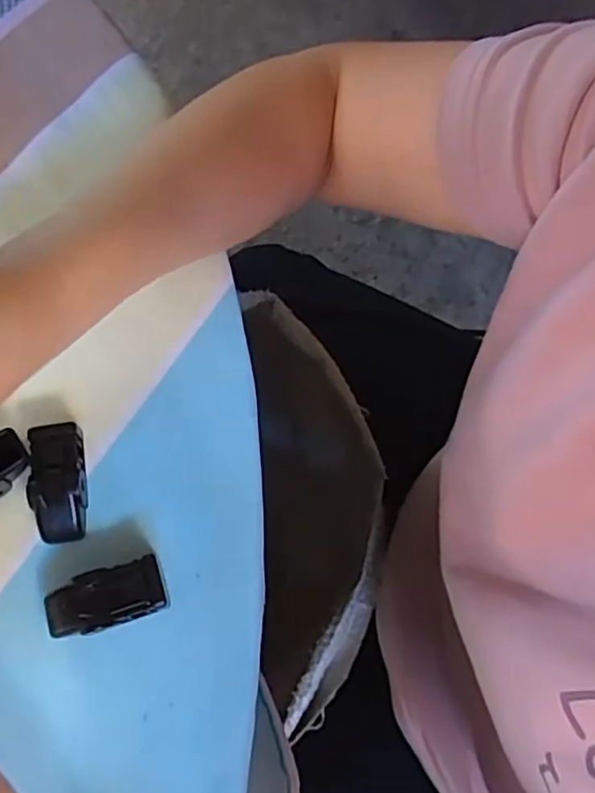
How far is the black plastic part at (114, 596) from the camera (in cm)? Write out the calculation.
Endpoints: (46, 616), (164, 581)
True size: about 5.0 cm
Size in pixels = sqrt((164 - 46)^2 + (616 - 581)^2) = 123 px
Focal length: about 630 px
Distance from the camera = focal length * true size / size in pixels = 630 * 5.0 / 123 = 25.6 cm
